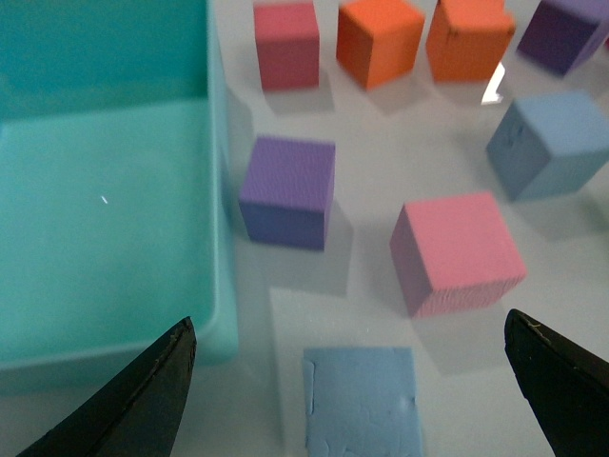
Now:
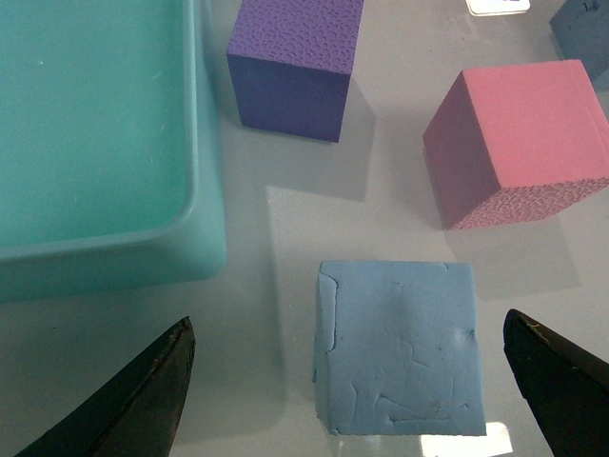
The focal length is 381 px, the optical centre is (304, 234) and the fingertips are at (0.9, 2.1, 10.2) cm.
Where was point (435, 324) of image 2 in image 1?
[386, 393]
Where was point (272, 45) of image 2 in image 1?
[269, 191]
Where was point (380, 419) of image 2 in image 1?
out of view
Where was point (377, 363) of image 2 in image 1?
[343, 424]
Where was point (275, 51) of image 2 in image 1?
[271, 196]
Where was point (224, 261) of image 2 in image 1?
[236, 349]
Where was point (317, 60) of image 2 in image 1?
[300, 200]
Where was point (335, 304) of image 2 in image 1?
[313, 380]
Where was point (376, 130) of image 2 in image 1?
[354, 238]
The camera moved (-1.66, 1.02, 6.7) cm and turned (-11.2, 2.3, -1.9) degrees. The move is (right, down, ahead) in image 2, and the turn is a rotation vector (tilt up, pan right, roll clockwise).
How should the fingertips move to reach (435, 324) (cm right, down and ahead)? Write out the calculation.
In image 1: (386, 393)
Lens distortion: small
Without the rotation = (386, 393) rotated by (11.2, -2.3, 1.9) degrees = (362, 313)
Disparity in x = 362 - 435 = -73 px
Pixels from centre = 362 - 304 = 58 px
Depth = (focal length * move right - pixels from centre * move ahead) / disparity = (381 * (-1.66) - 58 * 6.7) / (-73) = (-632.46 - 388.6) / (-73) = -1021.06 / (-73) = 14.0 cm
Right of the camera = (x - centre x) * depth / focal length = (435 - 304) * 14.0 / 381 = 4.8 cm
Down from the camera = (y - centre y) * depth / focal length = (324 - 234) * 14.0 / 381 = 3.3 cm
Offset = (right, down, depth) - fingertips = (4.8, 3.3, 14.0) - (0.9, 2.1, 10.2) = (3.9, 1.2, 3.8) cm
Would the fingertips close on that exact spot? no
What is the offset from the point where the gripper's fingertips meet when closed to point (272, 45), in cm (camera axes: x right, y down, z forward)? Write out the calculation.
In image 1: (269, 191)
Lens distortion: small
Without the rotation = (269, 191) rotated by (11.2, -2.3, 1.9) degrees = (254, 111)
Disparity in y = 111 - 45 = 66 px
Pixels from centre = 111 - 234 = -123 px
Depth = (focal length * move down - pixels from centre * move ahead) / disparity = (381 * 1.02 - (-123) * 6.7) / 66 = (388.62 - (-824.1)) / 66 = 1212.72 / 66 = 18.4 cm
Right of the camera = (x - centre x) * depth / focal length = (272 - 304) * 18.4 / 381 = -1.5 cm
Down from the camera = (y - centre y) * depth / focal length = (45 - 234) * 18.4 / 381 = -9.1 cm
Offset = (right, down, depth) - fingertips = (-1.5, -9.1, 18.4) - (0.9, 2.1, 10.2) = (-2.4, -11.2, 8.2) cm
Would the fingertips close on that exact spot? no
